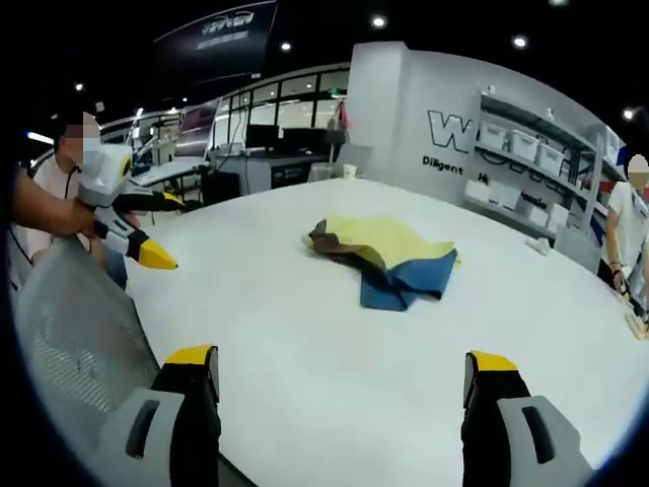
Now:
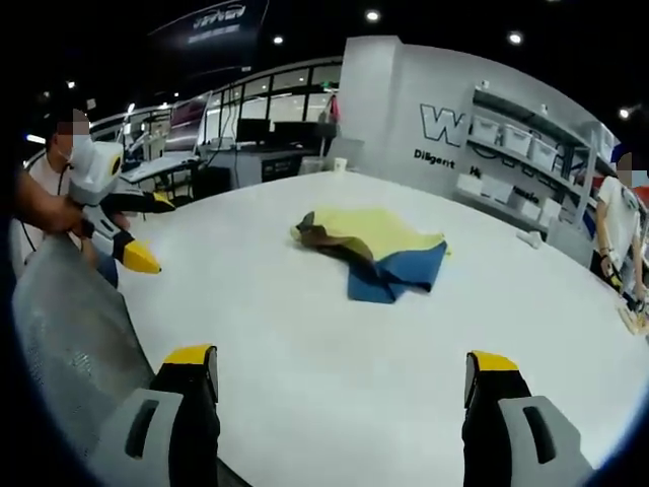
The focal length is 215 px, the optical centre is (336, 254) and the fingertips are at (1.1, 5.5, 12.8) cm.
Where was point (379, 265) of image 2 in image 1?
[391, 273]
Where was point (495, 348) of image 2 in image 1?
[495, 350]
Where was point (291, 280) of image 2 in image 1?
[304, 287]
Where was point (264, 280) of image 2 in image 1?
[276, 287]
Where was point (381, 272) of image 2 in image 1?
[393, 280]
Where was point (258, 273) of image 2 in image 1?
[270, 279]
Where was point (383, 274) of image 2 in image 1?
[395, 282]
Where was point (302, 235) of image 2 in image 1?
[314, 243]
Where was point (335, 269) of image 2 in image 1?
[347, 276]
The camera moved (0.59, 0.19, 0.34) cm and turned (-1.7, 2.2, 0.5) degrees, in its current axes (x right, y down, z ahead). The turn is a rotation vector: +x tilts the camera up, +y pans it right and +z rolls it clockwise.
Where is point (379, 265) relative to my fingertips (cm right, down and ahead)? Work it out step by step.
Match in image 1: (391, 273)
Lens distortion: small
With the camera's turn undone = (391, 273) rotated by (1.7, -2.2, -0.5) degrees = (382, 266)
Shift in x = 382 − 379 = 3 px, too small to triangulate
Estimated depth ≈ 31.7 cm
Right of the camera ≈ 6.5 cm
Down from the camera ≈ 1.7 cm
From the fingertips = (right, down, depth) − fingertips = (6.5, 1.7, 31.7) − (1.1, 5.5, 12.8) = (5.4, -3.8, 18.9) cm
Would the fingertips close on that exact spot? no
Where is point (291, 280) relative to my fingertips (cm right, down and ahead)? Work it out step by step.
Match in image 1: (304, 287)
Lens distortion: small
With the camera's turn undone = (304, 287) rotated by (1.7, -2.2, -0.5) degrees = (296, 281)
Shift in x = 296 − 291 = 5 px, too small to triangulate
Estimated depth ≈ 30.2 cm
Right of the camera ≈ -6.4 cm
Down from the camera ≈ 3.8 cm
From the fingertips = (right, down, depth) − fingertips = (-6.4, 3.8, 30.2) − (1.1, 5.5, 12.8) = (-7.5, -1.7, 17.4) cm
Would the fingertips close on that exact spot? no
